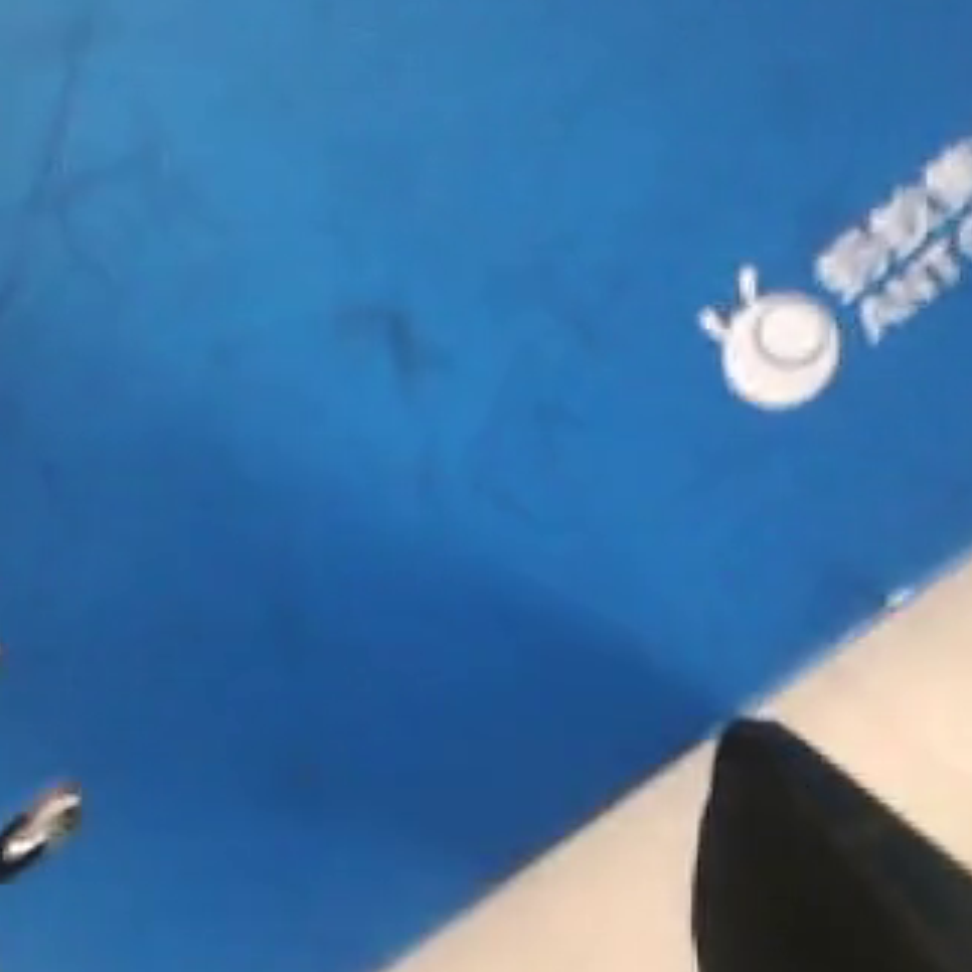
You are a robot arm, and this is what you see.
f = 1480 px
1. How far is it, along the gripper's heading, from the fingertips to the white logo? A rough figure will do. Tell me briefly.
1 inch forward.
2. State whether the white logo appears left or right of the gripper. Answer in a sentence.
Pretty sure it's right.
